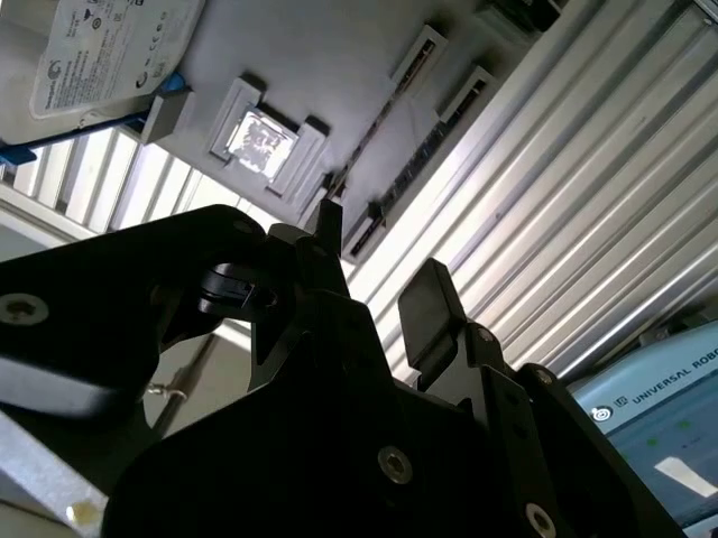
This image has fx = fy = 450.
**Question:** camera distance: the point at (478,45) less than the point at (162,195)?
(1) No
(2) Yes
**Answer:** 2

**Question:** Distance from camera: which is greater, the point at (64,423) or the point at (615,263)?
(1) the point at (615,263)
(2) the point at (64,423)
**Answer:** 1

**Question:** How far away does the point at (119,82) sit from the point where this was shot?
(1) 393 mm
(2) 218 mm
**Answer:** 2

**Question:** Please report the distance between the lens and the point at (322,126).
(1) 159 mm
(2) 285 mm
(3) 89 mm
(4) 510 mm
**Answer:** 2

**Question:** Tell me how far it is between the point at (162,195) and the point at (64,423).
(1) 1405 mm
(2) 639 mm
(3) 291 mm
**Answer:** 3

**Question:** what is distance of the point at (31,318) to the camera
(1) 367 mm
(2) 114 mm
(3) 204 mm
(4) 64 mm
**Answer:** 4

